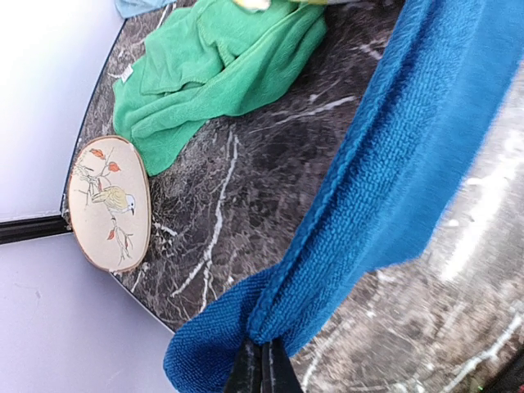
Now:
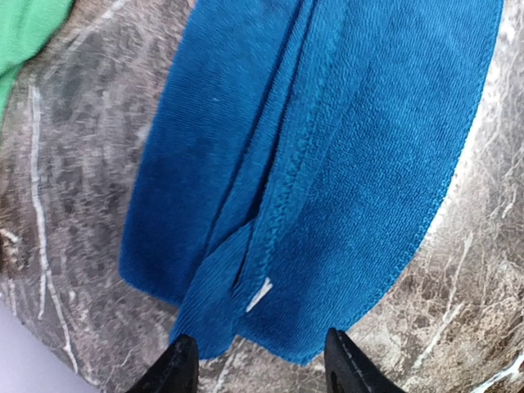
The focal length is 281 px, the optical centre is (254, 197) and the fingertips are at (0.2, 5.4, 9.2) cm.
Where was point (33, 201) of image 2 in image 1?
[216, 211]
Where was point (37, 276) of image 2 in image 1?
[191, 263]
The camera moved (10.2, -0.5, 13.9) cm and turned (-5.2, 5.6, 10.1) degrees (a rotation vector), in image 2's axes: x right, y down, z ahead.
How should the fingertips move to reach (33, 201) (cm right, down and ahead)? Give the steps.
In image 1: (216, 211)
Lens distortion: too large to triangulate
Depth by eye ≈ 17.7 cm
Right of the camera ≈ -17.8 cm
Down from the camera ≈ 0.3 cm
From the fingertips = (right, down, depth) - fingertips = (-17.8, 0.3, 17.7) - (0.2, 5.4, 9.2) = (-18.0, -5.1, 8.5) cm
Between the fingers? no
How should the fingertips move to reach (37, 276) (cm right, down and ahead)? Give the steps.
In image 1: (191, 263)
Lens distortion: too large to triangulate
Depth by eye ≈ 19.8 cm
Right of the camera ≈ -20.1 cm
Down from the camera ≈ 7.3 cm
From the fingertips = (right, down, depth) - fingertips = (-20.1, 7.3, 19.8) - (0.2, 5.4, 9.2) = (-20.3, 1.9, 10.6) cm
Between the fingers? no
